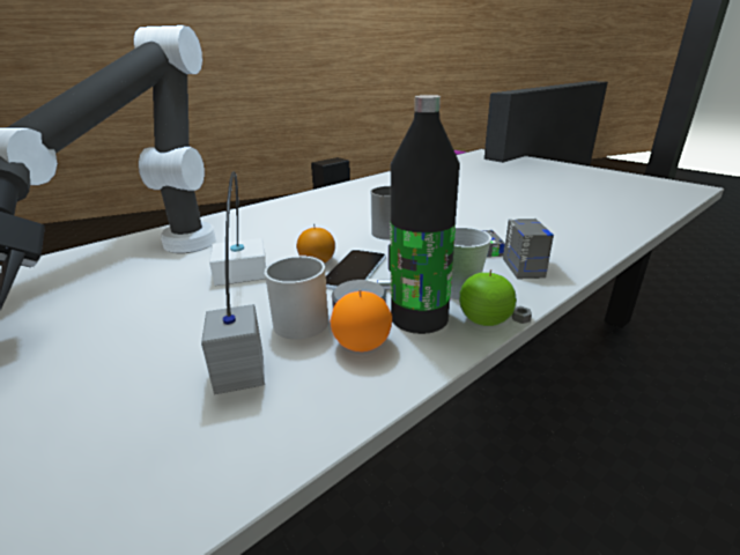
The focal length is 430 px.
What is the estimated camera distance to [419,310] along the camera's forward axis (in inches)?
23.35

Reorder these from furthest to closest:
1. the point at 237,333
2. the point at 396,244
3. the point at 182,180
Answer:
the point at 182,180 → the point at 396,244 → the point at 237,333

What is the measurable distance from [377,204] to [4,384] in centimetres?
66.1

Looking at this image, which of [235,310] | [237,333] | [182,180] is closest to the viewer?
[237,333]

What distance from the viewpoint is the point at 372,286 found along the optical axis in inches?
26.28

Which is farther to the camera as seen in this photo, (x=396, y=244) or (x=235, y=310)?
(x=396, y=244)

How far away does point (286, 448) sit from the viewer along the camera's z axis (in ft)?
1.439

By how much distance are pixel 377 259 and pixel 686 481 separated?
1081 millimetres

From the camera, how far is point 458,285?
2.219 ft

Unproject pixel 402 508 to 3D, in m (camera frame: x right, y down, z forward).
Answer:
(0.086, 0.599, 1.106)

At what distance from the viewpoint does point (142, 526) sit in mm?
368

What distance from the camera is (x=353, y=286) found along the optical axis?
669 mm

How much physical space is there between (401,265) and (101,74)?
615 millimetres

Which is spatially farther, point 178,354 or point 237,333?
point 178,354

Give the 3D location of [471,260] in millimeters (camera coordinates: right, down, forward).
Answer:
(154, -26, 649)

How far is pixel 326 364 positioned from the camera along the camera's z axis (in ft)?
1.821

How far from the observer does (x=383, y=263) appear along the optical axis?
2.694 ft

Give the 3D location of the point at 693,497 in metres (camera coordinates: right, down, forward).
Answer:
(0.844, 0.575, 1.113)

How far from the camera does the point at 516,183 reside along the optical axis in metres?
1.293

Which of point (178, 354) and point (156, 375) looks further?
point (178, 354)

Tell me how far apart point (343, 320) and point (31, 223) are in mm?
460

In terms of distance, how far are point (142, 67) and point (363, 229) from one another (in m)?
0.520

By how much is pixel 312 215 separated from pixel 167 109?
0.394m
